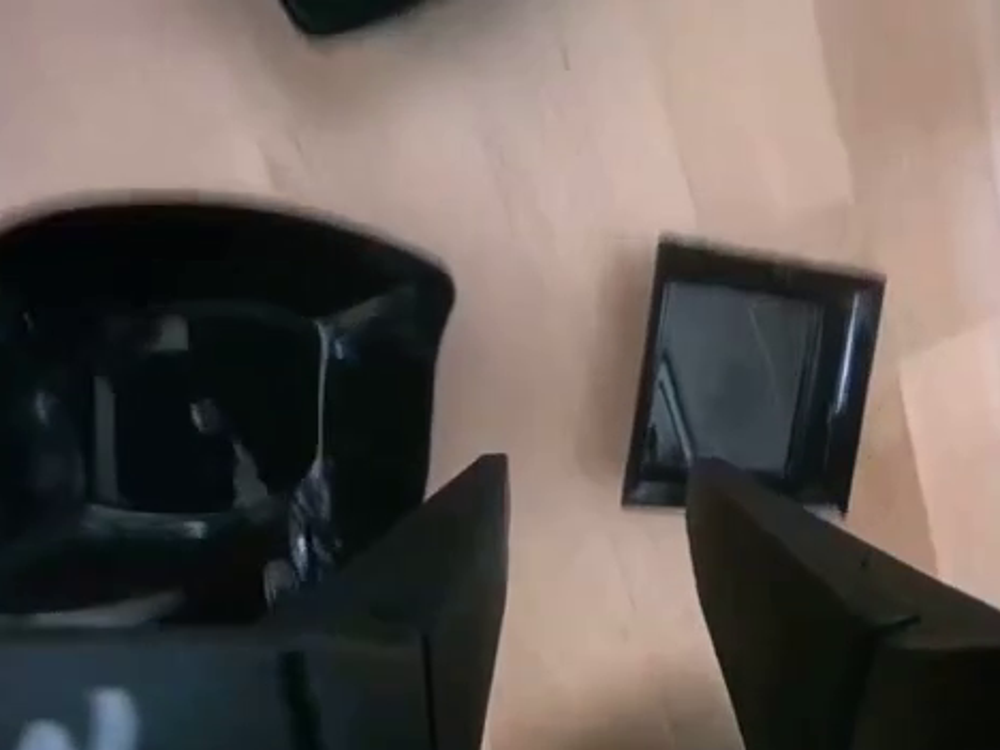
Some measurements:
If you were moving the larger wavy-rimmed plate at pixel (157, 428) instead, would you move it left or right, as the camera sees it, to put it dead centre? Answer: right
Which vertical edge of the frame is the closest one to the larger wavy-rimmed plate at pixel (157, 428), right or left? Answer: left
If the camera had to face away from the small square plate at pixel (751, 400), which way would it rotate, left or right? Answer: left
